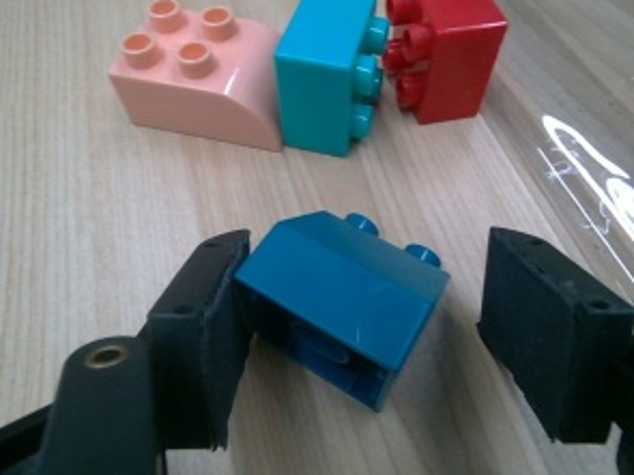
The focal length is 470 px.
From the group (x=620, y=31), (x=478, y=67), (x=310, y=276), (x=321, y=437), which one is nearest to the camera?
(x=310, y=276)

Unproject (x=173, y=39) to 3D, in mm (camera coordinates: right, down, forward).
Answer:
(-40, -55, 131)

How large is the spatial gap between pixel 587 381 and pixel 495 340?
3.1 cm

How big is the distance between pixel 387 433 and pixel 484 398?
2.2cm

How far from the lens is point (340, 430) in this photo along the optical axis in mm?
97

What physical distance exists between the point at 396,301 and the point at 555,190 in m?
0.078

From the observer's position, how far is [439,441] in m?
0.095

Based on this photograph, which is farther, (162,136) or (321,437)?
(162,136)

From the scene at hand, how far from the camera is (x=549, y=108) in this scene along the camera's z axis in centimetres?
14.0

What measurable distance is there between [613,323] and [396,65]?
9.5 centimetres

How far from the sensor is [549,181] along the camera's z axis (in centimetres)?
12.7

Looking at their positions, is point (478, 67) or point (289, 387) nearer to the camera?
point (289, 387)

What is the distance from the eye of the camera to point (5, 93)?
15.2 centimetres

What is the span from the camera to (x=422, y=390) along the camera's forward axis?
101 millimetres

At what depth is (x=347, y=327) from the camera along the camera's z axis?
7.1 cm

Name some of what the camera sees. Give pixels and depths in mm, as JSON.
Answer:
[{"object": "turquoise brick", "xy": [327, 69], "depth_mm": 108}, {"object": "red brick", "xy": [450, 46], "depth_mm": 115}, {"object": "peach brick", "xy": [190, 74], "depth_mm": 122}, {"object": "dark blue brick", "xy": [342, 299], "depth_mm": 74}]

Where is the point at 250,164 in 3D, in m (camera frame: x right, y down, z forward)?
(-0.019, -0.021, 0.134)

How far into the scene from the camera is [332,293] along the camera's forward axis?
0.244ft
